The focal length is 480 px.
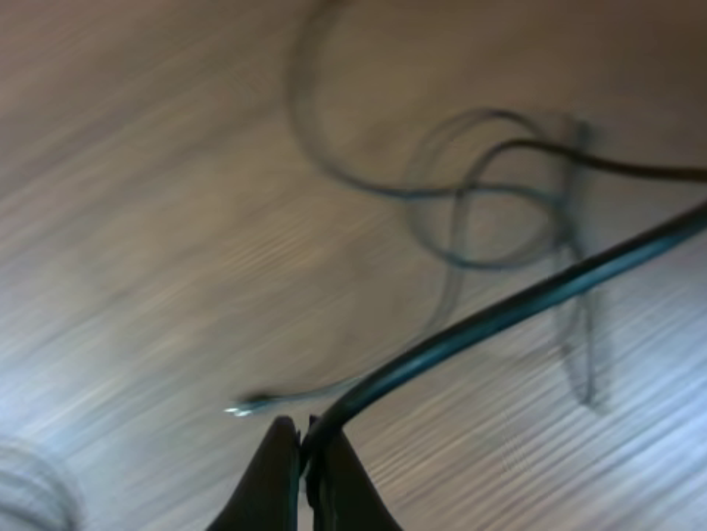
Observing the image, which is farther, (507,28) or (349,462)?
(507,28)

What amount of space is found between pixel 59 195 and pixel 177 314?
0.373 feet

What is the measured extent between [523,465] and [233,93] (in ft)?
1.026

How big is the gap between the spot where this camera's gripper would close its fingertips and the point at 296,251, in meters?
0.227

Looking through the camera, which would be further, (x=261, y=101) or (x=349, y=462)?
(x=261, y=101)

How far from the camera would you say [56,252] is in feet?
0.981

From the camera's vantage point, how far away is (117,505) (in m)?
0.294

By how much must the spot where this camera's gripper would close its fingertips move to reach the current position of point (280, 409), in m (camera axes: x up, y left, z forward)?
(-0.059, 0.038, 0.214)

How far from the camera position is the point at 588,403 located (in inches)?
12.95

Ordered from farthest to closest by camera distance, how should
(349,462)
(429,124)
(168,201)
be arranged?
(429,124)
(168,201)
(349,462)

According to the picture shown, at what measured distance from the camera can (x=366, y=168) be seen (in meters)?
0.323

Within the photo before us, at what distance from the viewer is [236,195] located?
12.33 inches

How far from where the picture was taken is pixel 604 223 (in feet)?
1.106

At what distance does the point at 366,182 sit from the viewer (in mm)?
322

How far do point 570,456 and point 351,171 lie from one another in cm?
23.6

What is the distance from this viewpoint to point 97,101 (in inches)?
12.12

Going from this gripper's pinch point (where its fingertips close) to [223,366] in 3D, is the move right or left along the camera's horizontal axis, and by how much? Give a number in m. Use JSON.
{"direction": "left", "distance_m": 0.076}

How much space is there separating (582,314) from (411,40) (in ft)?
0.715

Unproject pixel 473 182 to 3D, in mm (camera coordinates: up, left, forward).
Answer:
(56, -80, 329)

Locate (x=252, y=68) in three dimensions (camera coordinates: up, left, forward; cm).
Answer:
(13.4, 6.9, 32.0)

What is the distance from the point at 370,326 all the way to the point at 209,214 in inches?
5.10

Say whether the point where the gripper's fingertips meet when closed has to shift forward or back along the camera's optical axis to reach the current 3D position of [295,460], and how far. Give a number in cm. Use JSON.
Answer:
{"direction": "back", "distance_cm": 1.9}

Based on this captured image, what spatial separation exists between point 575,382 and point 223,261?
24.5cm

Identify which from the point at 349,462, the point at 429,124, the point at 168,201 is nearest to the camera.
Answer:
the point at 349,462

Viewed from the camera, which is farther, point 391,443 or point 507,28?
point 507,28

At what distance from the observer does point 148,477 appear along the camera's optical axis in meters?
0.297

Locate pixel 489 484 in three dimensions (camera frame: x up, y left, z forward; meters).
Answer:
(-0.142, -0.088, 0.319)
